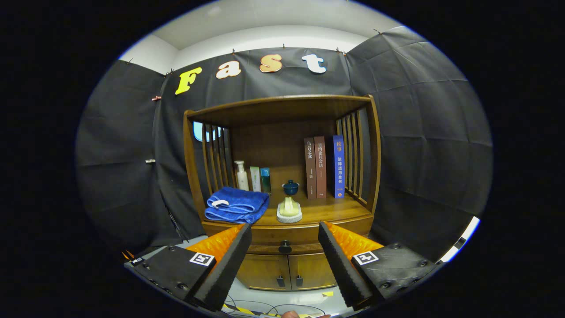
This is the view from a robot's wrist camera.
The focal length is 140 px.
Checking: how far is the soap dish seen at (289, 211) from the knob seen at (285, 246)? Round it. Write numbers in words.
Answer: twelve centimetres
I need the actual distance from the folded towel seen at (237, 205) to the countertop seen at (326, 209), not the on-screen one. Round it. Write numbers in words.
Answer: twenty-eight centimetres
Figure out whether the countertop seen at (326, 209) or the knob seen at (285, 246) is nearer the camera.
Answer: the knob
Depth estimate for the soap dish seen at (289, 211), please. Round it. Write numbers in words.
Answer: thirty-eight centimetres
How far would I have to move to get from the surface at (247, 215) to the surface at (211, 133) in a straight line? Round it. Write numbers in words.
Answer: thirty-six centimetres
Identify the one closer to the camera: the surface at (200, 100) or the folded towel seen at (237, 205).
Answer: the folded towel seen at (237, 205)
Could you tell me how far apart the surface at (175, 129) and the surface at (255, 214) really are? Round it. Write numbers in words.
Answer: one hundred thirteen centimetres
